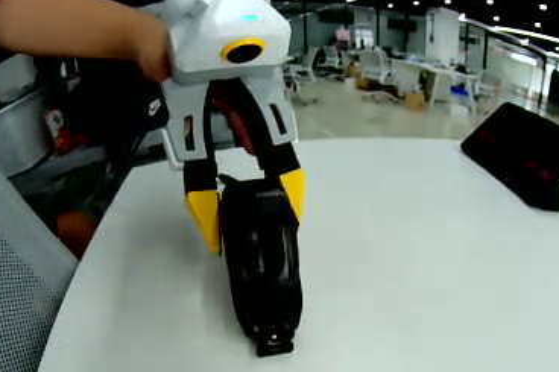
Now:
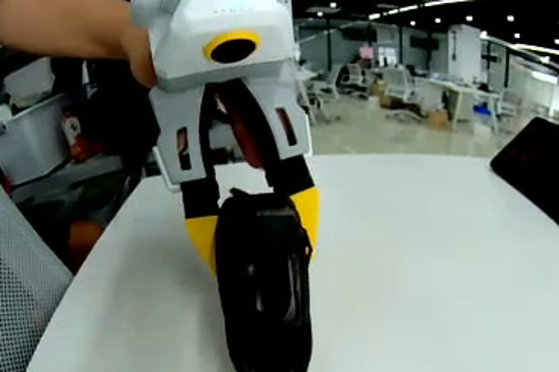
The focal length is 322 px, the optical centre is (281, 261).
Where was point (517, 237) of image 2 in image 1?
[483, 213]
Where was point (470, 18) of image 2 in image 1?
[448, 2]
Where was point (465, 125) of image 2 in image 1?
[442, 105]
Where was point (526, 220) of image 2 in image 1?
[493, 198]
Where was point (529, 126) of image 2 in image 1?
[498, 110]
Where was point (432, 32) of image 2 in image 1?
[409, 14]
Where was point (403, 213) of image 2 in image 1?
[377, 192]
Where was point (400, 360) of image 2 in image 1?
[377, 317]
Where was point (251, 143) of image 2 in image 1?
[245, 132]
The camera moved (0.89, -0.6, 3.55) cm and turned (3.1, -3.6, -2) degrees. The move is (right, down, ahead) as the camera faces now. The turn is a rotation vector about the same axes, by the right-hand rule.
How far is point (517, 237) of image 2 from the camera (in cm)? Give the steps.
Same point in image 1: (483, 213)
Lens distortion: too large to triangulate
Depth ≈ 29.0 cm
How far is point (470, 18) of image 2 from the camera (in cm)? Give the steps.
Same point in image 1: (448, 2)
Lens distortion: too large to triangulate
Depth ≈ 371.1 cm
